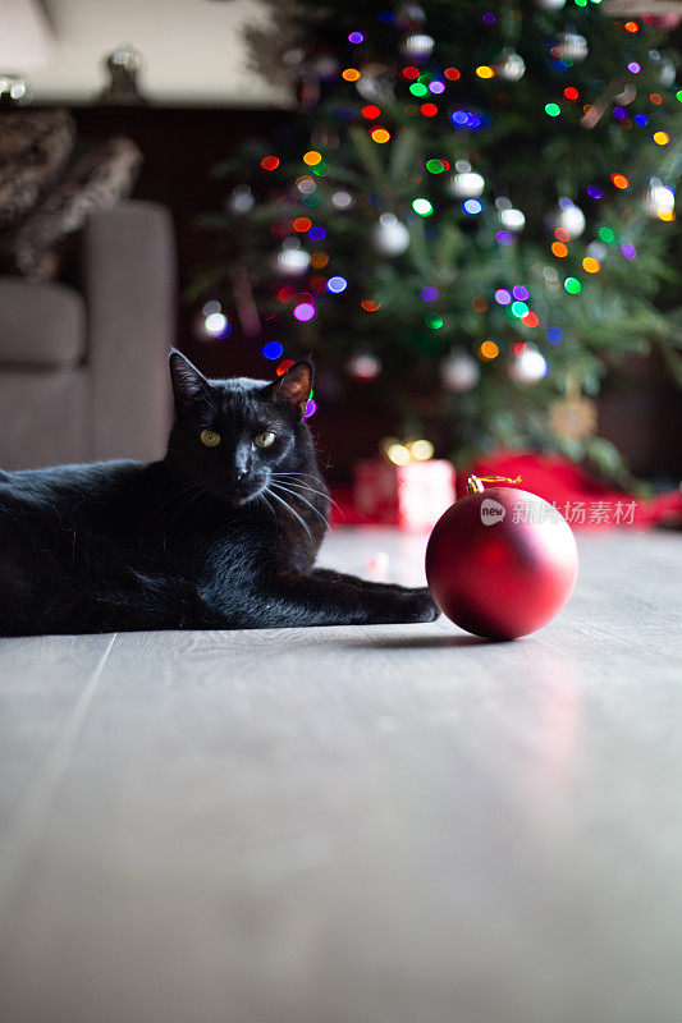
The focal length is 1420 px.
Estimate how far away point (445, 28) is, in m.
1.801
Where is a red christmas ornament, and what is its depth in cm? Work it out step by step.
Position in the image: (500, 562)
Edge pixels: (489, 477), (512, 638)
Apparent size = sqrt((512 - 489)^2 + (638 - 477)^2) = 163 px
Real size: about 10.6 cm
Distance = focal length * real size / apparent size = 1420 * 10.6 / 163 = 92.3 cm
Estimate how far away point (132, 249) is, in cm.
173.0
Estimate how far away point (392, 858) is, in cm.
62.1
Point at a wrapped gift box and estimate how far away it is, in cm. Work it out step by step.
Position in the image: (403, 492)
Edge pixels: (353, 491), (453, 494)
Apparent size = sqrt((453 - 353)^2 + (494 - 491)^2) = 100 px
Real size: about 12.8 cm
Distance = focal length * real size / apparent size = 1420 * 12.8 / 100 = 181.8 cm
